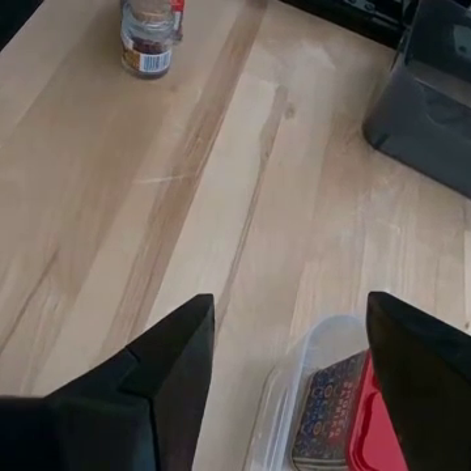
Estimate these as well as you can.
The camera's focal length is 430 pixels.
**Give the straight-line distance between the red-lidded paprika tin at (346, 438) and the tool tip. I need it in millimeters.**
132 mm

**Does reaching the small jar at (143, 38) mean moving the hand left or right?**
Left

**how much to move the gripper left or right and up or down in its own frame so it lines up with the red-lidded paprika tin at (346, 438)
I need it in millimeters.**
Right 38 mm, down 109 mm

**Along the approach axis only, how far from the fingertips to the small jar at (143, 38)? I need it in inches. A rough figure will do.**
10 in

